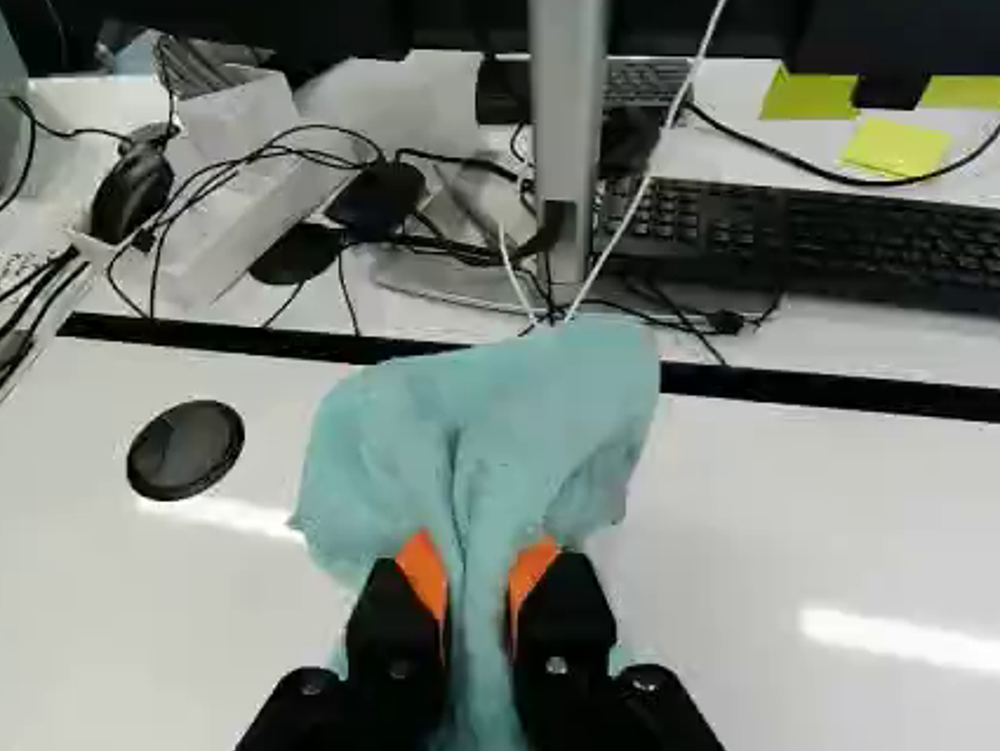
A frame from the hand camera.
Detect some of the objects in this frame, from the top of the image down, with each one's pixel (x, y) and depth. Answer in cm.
1. black keyboard: [504, 88], 58.5 cm
2. yellow sticky note: [789, 97], 41.9 cm
3. yellow sticky note: [885, 147], 53.4 cm
4. black computer mouse: [140, 184], 51.1 cm
5. black round desk grommet: [184, 450], 42.2 cm

